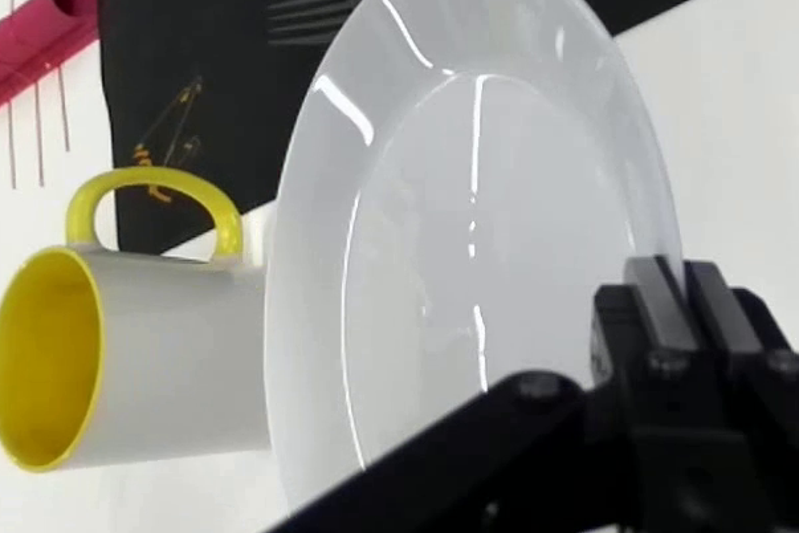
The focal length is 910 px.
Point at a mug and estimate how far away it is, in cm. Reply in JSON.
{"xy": [123, 367], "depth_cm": 31.2}
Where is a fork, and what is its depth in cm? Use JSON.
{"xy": [306, 20], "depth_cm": 40.3}
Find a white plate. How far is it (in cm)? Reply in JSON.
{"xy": [472, 202], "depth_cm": 24.7}
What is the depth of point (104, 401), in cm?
30.9
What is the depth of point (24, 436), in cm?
34.4
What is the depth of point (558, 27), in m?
0.210
